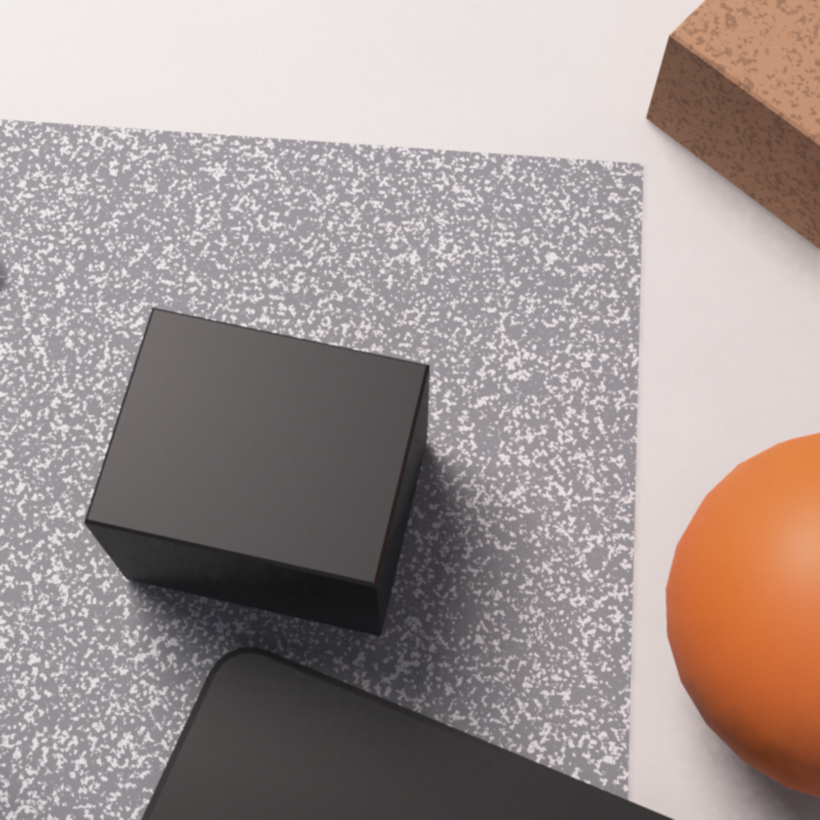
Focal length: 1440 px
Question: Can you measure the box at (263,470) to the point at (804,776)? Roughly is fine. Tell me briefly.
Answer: Roughly 13 cm.

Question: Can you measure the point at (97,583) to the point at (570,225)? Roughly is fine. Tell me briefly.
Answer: Roughly 16 cm.

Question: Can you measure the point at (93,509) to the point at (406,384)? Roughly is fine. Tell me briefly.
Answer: Roughly 7 cm.

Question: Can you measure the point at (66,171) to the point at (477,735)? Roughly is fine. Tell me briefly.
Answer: Roughly 19 cm.

